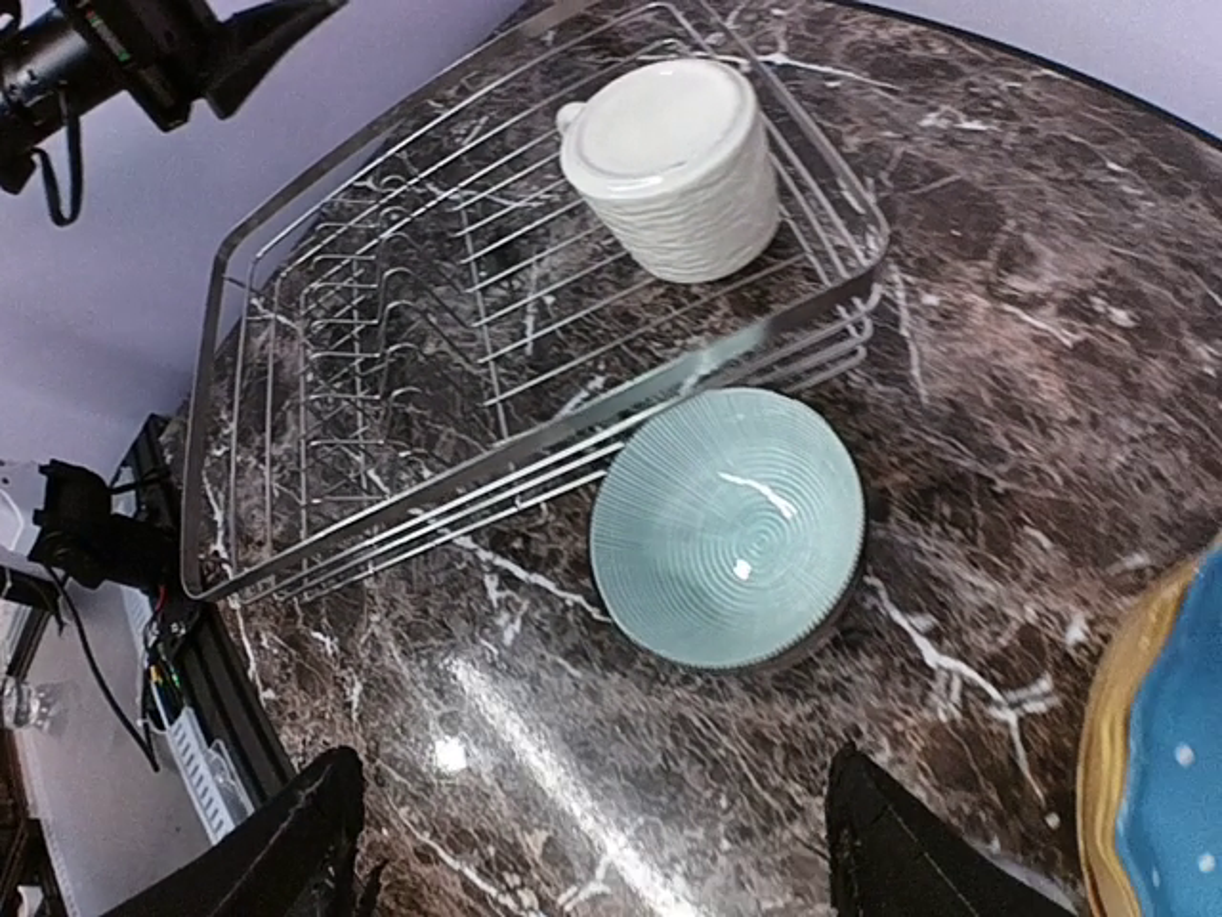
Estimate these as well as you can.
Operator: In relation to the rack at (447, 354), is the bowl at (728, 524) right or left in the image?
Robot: Right.
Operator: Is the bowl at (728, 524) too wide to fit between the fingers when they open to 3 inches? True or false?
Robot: True.
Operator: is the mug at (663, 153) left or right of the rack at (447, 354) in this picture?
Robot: Right.
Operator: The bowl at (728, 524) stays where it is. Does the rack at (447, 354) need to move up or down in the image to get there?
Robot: Down.
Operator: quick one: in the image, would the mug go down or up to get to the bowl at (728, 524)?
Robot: Down.
